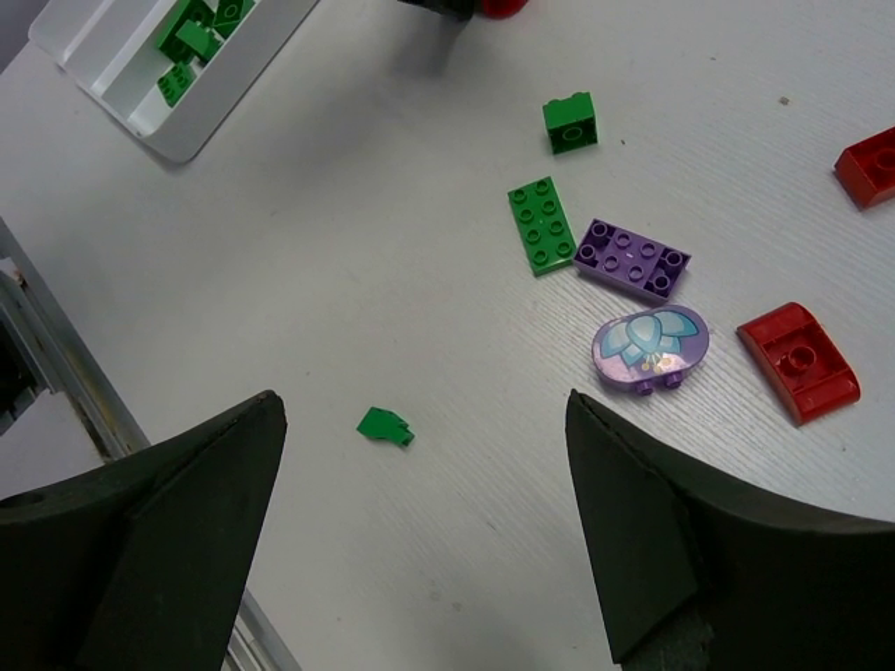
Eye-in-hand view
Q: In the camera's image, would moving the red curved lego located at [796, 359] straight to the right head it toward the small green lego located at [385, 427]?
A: no
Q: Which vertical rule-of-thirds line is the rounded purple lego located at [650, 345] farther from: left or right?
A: left
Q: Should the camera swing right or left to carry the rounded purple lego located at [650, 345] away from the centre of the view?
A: left
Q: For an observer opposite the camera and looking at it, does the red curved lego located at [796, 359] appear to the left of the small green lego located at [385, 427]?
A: yes
